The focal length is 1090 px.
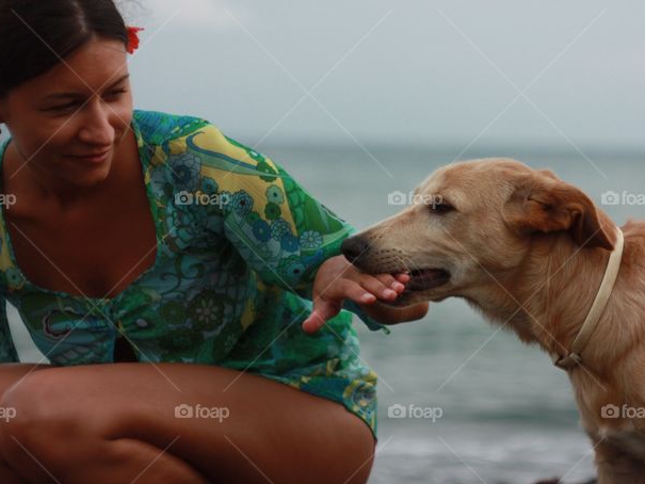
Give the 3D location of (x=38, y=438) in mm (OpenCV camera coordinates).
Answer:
(-769, 535, 3036)

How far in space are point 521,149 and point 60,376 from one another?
202ft

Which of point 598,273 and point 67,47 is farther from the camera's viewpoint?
point 598,273

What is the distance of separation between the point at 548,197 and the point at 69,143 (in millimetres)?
1520

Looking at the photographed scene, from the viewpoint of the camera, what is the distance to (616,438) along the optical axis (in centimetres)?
361

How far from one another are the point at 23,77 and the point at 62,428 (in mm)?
960

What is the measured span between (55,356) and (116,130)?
76cm

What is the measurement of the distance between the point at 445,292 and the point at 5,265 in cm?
141

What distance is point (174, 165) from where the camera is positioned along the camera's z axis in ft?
10.7

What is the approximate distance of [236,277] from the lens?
11.2ft

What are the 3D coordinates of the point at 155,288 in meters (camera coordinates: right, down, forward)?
(-0.50, 0.14, 3.29)

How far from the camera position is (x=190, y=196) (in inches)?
128

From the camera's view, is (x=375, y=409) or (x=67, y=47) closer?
(x=67, y=47)

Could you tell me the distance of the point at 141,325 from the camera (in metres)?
3.34

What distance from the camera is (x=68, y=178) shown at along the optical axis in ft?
10.6

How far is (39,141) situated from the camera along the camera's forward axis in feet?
10.2

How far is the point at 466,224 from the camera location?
3.69m

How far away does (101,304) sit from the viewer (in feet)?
10.9

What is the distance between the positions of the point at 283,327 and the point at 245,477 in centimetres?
47

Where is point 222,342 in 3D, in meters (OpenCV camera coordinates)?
(-0.31, 0.31, 3.40)
